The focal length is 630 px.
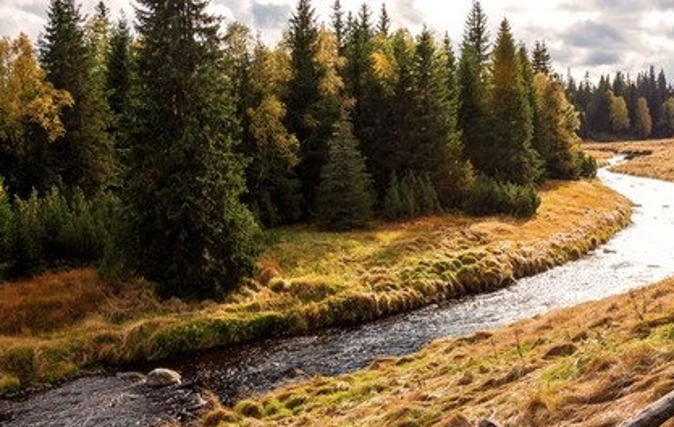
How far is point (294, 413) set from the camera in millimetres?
17801

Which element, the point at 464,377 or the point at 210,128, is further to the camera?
the point at 210,128

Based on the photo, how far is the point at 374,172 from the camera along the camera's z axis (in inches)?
1992

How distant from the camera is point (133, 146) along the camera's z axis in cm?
3305

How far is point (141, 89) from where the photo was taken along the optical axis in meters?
32.9

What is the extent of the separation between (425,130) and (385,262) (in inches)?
724

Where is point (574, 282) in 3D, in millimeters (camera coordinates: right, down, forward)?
(12534, 3596, 32171)

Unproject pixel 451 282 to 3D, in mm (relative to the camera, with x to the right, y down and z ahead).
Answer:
(6227, 3713, 33726)

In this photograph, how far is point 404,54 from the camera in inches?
2003

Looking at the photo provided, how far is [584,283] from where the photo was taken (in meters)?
31.3

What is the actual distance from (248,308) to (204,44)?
13.8 meters

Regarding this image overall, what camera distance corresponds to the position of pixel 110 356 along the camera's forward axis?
2577 cm

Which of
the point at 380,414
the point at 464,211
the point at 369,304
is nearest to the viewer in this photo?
the point at 380,414

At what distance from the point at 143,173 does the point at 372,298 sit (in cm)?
1267

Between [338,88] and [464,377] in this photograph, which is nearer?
[464,377]

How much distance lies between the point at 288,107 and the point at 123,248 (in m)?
20.2

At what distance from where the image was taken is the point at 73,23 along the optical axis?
51341mm

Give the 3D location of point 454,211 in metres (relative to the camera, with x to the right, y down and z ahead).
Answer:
(9.22, -0.19, 48.82)

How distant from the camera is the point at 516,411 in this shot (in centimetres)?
1062

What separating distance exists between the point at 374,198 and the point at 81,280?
854 inches

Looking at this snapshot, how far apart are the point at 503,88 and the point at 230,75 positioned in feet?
83.2

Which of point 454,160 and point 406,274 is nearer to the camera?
point 406,274

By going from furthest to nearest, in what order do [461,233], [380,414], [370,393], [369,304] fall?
[461,233]
[369,304]
[370,393]
[380,414]
